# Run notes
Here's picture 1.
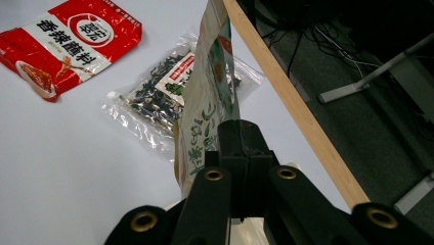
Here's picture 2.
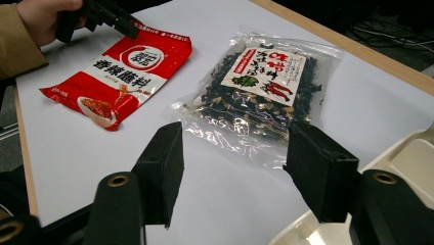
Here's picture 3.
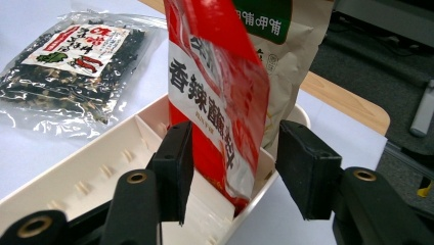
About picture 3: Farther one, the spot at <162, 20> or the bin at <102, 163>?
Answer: The spot at <162, 20>, it's more distant.
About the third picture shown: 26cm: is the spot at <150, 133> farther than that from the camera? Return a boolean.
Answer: False
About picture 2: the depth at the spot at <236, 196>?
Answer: Maybe 23.9cm.
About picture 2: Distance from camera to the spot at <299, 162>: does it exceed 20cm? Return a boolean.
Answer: False
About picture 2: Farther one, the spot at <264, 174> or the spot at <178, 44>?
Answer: The spot at <178, 44> is further away.
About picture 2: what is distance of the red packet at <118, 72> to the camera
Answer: 36.7cm.
